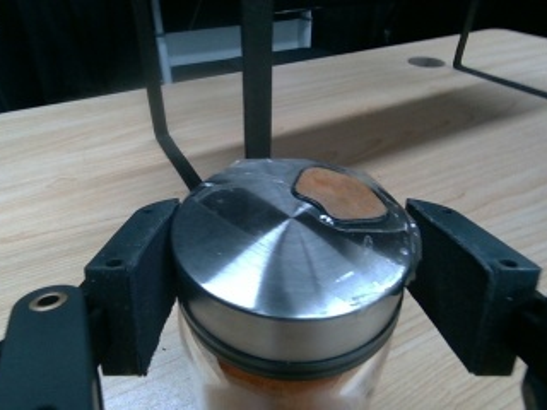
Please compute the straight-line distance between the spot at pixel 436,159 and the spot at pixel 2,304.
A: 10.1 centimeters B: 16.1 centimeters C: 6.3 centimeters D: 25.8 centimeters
D
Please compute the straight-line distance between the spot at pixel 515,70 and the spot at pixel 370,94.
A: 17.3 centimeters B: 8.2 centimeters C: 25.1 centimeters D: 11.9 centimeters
A
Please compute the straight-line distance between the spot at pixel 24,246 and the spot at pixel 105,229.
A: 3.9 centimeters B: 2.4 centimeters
A
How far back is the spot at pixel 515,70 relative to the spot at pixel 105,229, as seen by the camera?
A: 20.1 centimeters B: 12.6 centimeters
A
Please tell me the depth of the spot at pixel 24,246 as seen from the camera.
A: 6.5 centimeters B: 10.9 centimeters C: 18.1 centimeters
C
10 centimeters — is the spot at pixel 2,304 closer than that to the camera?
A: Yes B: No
B
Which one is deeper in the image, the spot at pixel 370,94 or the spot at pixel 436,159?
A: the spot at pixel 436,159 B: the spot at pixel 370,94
B
